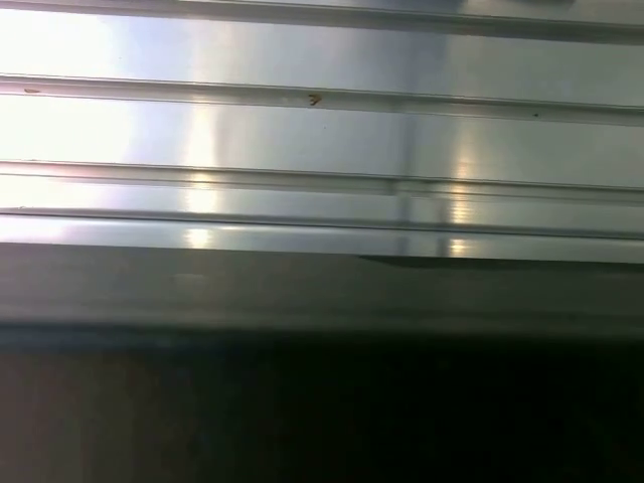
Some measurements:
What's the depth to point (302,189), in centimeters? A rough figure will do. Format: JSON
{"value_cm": 21}
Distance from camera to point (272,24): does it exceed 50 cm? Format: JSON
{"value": false}
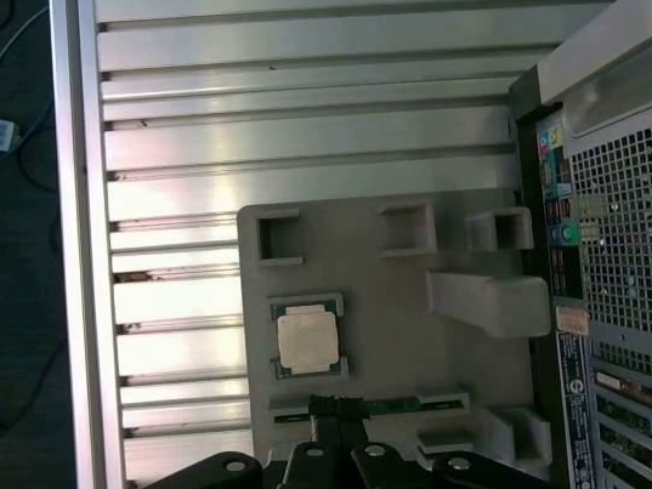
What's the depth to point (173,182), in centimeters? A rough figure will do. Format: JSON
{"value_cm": 37}
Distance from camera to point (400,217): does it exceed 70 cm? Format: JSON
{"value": false}
